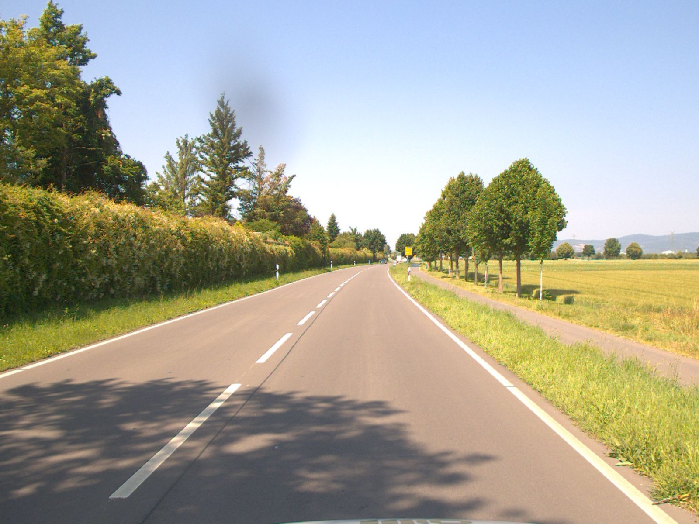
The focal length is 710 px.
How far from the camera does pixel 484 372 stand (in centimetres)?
965

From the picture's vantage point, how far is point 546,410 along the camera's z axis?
719cm

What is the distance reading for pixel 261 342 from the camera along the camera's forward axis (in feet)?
42.6

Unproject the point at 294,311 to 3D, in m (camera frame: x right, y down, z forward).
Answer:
(-1.56, 1.36, 20.12)

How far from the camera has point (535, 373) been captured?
8.92 meters

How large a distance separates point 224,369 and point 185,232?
19444 millimetres

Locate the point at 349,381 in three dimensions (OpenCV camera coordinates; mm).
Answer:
(4, 1420, 8781)

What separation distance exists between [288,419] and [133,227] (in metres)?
17.0

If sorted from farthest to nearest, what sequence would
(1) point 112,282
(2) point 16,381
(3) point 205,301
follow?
(3) point 205,301 → (1) point 112,282 → (2) point 16,381

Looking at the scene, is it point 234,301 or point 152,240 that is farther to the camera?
point 234,301

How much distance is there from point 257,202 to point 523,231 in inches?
1357

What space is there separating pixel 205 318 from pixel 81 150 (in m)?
15.5

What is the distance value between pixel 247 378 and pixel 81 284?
11.2 metres

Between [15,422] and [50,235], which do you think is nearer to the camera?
[15,422]

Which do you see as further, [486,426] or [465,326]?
[465,326]

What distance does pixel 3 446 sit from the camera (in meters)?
5.98

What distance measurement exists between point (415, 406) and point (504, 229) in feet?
125

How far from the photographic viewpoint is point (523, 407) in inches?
289

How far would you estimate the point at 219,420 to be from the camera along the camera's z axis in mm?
6670

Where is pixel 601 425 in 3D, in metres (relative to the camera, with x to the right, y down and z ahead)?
(2.30, 1.43, 6.37)

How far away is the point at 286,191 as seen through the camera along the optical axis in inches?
2756

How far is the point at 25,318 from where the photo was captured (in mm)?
14616

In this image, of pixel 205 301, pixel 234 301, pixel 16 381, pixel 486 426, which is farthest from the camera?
pixel 234 301
